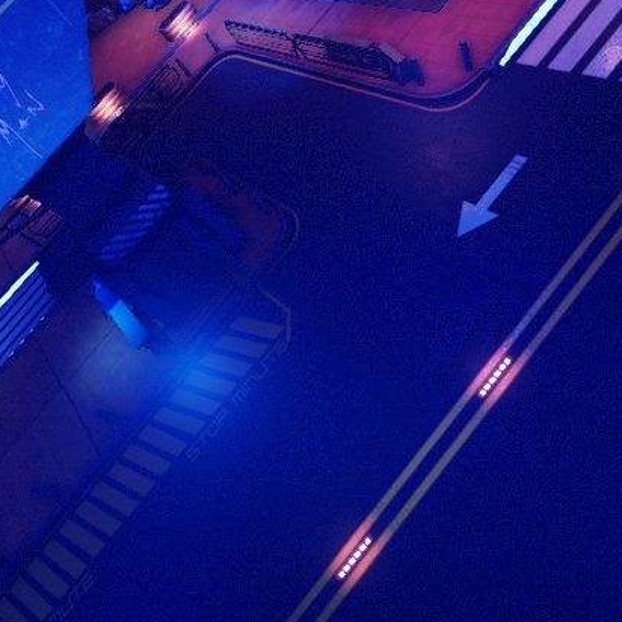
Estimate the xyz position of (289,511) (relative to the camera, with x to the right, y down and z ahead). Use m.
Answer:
(-0.54, 4.89, 12.09)

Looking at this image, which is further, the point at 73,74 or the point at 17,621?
the point at 17,621

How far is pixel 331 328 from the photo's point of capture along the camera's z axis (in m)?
13.8

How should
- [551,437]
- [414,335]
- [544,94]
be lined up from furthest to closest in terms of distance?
[544,94] > [414,335] > [551,437]

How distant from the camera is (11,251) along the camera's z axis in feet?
79.3

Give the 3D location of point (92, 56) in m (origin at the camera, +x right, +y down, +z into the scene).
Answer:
(-14.21, -16.62, 30.68)

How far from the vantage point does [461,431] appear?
36.2 ft

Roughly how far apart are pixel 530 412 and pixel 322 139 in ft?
38.3

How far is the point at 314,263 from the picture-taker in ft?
49.4

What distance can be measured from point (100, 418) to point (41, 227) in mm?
12652

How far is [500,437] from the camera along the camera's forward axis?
10.6 m

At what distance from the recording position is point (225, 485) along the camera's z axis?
13197 mm

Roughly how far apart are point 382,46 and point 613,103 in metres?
7.60

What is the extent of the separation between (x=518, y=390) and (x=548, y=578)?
142 inches

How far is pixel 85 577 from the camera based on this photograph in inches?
551

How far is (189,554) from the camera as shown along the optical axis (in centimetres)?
1282

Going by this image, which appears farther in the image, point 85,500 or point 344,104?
point 344,104

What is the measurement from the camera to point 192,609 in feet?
39.9

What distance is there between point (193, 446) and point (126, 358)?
4632mm

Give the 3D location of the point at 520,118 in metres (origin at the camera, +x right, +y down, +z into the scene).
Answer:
(6.06, -5.62, 13.87)

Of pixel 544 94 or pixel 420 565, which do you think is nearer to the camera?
pixel 420 565

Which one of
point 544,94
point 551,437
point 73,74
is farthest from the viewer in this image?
point 544,94

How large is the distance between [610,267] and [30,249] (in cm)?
2394
